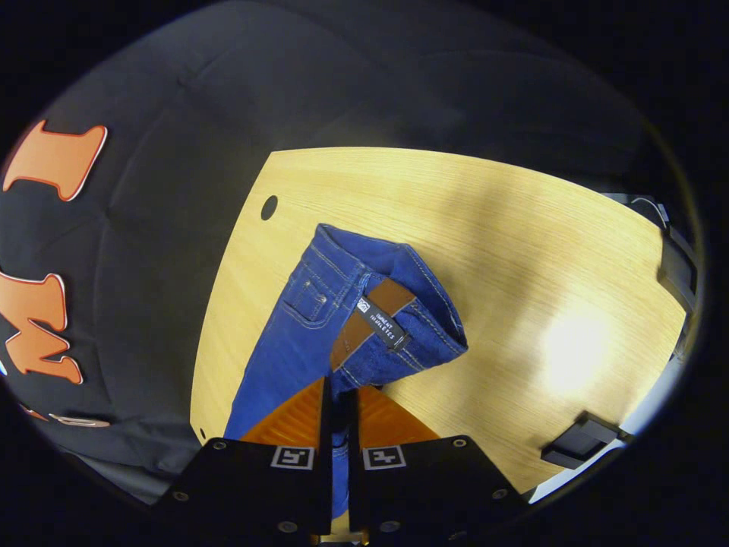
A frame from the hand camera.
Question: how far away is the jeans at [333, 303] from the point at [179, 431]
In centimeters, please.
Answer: 90.0

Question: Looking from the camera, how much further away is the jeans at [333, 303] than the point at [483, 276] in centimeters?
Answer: 8.0

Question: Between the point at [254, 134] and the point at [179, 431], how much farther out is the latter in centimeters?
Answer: 6.5

